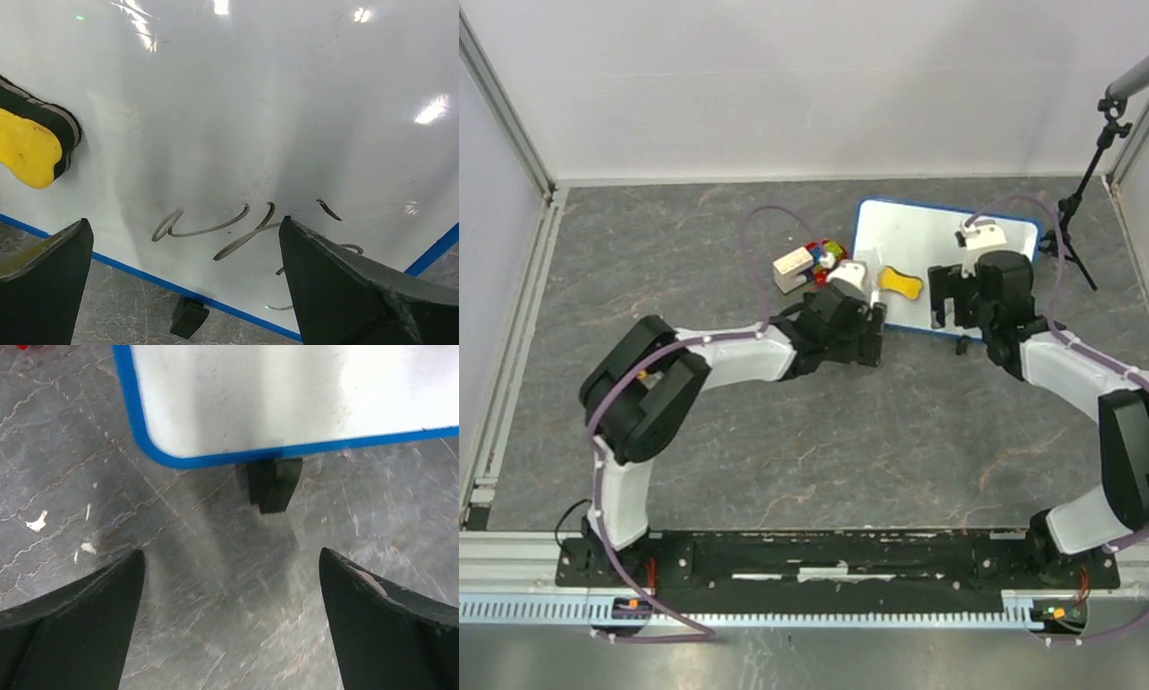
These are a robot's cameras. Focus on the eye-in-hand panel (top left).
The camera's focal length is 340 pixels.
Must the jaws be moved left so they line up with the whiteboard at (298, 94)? no
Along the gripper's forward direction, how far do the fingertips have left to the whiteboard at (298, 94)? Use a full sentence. The forward distance from the fingertips along the tool axis to the whiteboard at (298, 94) is 2.9 centimeters.
